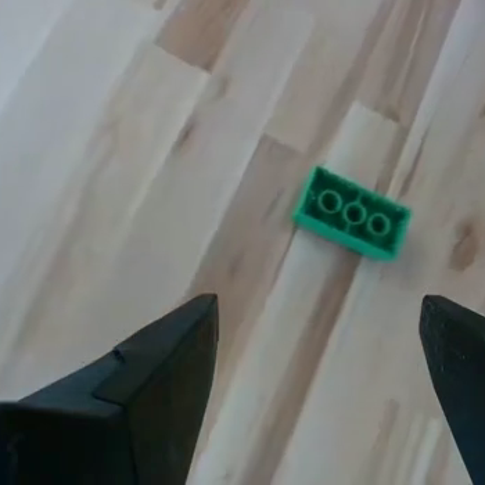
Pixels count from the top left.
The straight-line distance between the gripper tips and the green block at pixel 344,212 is 6.1 in.
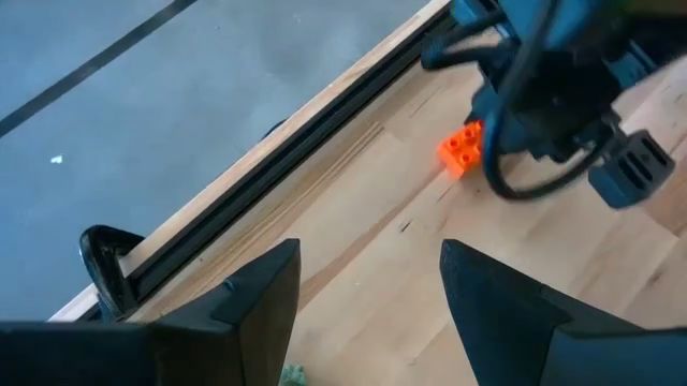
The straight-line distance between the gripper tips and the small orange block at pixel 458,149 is 8.9 in.
